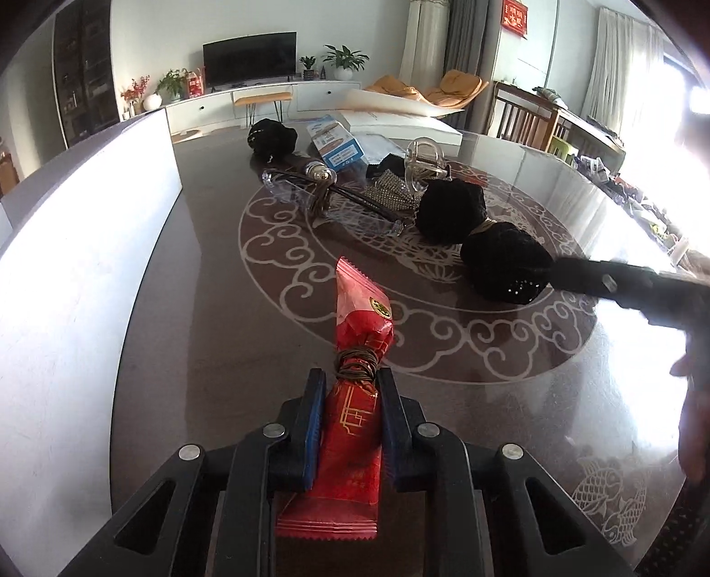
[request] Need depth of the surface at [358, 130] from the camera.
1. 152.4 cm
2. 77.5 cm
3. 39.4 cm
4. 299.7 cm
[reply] 3. 39.4 cm
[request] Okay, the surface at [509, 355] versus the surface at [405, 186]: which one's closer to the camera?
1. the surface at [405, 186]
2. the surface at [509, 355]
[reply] 2. the surface at [509, 355]
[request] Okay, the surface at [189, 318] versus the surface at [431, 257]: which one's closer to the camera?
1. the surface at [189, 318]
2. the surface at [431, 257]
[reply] 1. the surface at [189, 318]
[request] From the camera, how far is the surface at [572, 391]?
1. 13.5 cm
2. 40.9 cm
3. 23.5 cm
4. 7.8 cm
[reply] 1. 13.5 cm
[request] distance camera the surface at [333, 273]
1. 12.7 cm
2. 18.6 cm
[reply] 2. 18.6 cm
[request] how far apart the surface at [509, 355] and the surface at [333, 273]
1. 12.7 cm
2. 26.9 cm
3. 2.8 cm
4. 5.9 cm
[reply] 1. 12.7 cm
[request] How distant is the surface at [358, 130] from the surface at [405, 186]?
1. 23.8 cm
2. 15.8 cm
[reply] 1. 23.8 cm
